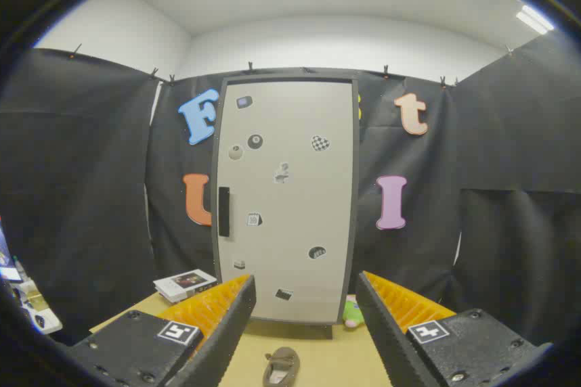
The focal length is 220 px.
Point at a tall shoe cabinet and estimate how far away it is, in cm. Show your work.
Location: (287, 202)
Endpoints: (210, 199), (354, 204)
Apparent size = sqrt((354 - 210)**2 + (204 - 199)**2) = 144 px
Actual size ~ 38.2 cm
Depth = focal length * actual size / apparent size = 220 * 38.2 / 144 = 58.4 cm
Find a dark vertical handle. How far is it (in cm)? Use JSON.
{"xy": [225, 210], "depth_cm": 55.8}
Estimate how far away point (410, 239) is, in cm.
111.3
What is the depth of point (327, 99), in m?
0.545
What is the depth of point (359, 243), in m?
1.156
